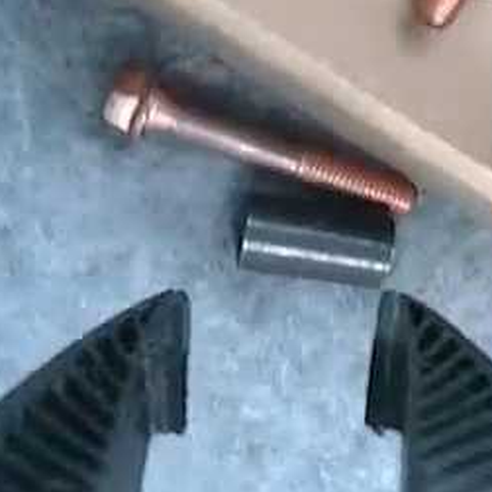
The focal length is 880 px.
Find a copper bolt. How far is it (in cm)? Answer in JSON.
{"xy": [142, 106], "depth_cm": 19.4}
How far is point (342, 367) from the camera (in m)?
0.21
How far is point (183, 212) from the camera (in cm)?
20.9
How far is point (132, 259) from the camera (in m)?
0.21
